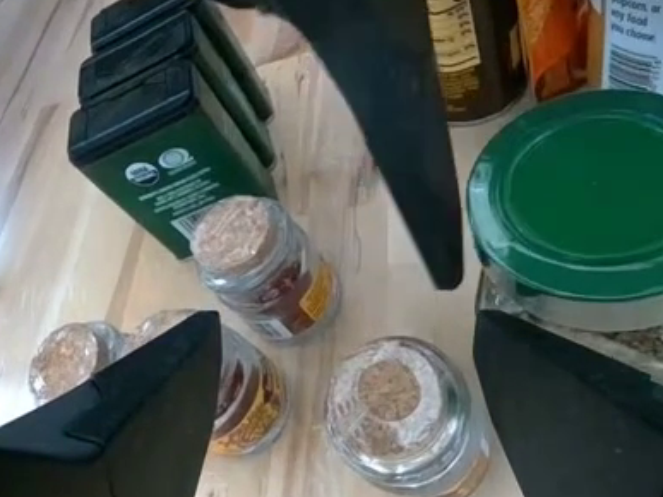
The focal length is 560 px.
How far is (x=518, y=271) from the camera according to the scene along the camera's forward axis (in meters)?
0.099

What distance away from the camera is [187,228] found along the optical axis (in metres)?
0.250

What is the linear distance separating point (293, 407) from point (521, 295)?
132 millimetres

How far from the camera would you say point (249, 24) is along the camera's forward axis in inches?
14.03

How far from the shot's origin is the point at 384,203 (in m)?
0.249

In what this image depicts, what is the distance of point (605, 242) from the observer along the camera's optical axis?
0.096 m

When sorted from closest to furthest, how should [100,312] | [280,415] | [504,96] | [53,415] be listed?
[53,415] → [280,415] → [504,96] → [100,312]

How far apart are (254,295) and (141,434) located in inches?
4.98

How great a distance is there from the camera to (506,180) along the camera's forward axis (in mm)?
108

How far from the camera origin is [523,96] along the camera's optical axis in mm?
252

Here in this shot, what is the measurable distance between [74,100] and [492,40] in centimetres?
30.2

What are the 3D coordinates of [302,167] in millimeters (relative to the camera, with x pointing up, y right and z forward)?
(40, -15, 276)

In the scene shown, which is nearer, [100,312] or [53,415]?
[53,415]

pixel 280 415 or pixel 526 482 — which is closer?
pixel 526 482

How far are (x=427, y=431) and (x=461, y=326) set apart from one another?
0.073m

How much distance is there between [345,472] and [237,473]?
0.043 metres

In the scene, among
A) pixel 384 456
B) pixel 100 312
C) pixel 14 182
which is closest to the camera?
pixel 384 456

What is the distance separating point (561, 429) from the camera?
0.079 meters

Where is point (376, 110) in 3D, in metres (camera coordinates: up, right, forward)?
(0.028, 0.009, 0.112)

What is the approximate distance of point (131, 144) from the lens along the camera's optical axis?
20.6 centimetres

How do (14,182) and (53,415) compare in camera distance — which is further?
(14,182)

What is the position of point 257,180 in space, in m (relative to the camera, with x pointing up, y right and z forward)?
(0.030, -0.033, 0.245)

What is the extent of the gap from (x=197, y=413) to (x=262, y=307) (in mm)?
110
